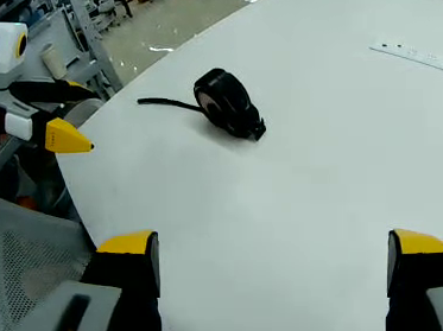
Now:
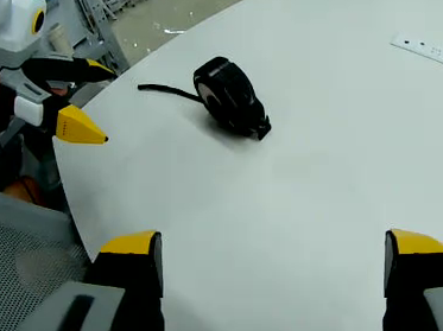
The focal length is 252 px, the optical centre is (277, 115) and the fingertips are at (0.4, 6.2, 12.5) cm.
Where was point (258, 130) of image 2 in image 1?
[255, 132]
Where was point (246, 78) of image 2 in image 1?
[242, 86]
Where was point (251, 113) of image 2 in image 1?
[247, 116]
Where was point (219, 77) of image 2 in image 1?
[217, 86]
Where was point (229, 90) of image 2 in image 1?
[228, 97]
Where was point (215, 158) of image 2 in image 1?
[216, 163]
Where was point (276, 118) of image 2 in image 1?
[270, 122]
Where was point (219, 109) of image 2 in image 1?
[219, 115]
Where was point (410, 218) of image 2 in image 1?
[406, 216]
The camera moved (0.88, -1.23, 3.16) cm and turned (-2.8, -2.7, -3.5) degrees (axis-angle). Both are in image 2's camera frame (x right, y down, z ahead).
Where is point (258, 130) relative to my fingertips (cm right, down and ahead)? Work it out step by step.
Match in image 1: (255, 132)
Lens distortion: small
Without the rotation = (255, 132) rotated by (2.8, 2.7, 3.5) degrees = (266, 119)
Shift in y = 119 − 130 = -11 px
Pixels from centre = 119 − 115 = 4 px
Depth = (focal length × move down − pixels from centre × move ahead) / shift = (252 × (-1.23) − 4 × 3.16) / (-11) = (-309.96 − 12.64) / (-11) = -322.6 / (-11) = 29.3 cm
Right of the camera = (x − centre x) × depth / focal length = (258 − 277) × 29.3 / 252 = -2.2 cm
Down from the camera = (y − centre y) × depth / focal length = (130 − 115) × 29.3 / 252 = 1.7 cm
Offset = (right, down, depth) − fingertips = (-2.2, 1.7, 29.3) − (0.4, 6.2, 12.5) = (-2.6, -4.5, 16.8) cm
Between the fingers? no
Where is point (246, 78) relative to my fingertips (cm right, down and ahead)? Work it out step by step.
Match in image 1: (242, 86)
Lens distortion: small
Without the rotation = (242, 86) rotated by (2.8, 2.7, 3.5) degrees = (256, 72)
Shift in x = 256 − 246 = 10 px
Pixels from centre = 256 − 277 = -21 px
Depth = (focal length × move right − pixels from centre × move ahead) / shift = (252 × 0.88 − (-21) × 3.16) / 10 = (221.76 − (-66.36)) / 10 = 288.12 / 10 = 28.8 cm
Right of the camera = (x − centre x) × depth / focal length = (246 − 277) × 28.8 / 252 = -3.5 cm
Down from the camera = (y − centre y) × depth / focal length = (78 − 115) × 28.8 / 252 = -4.2 cm
Offset = (right, down, depth) − fingertips = (-3.5, -4.2, 28.8) − (0.4, 6.2, 12.5) = (-3.9, -10.4, 16.3) cm
Between the fingers? no
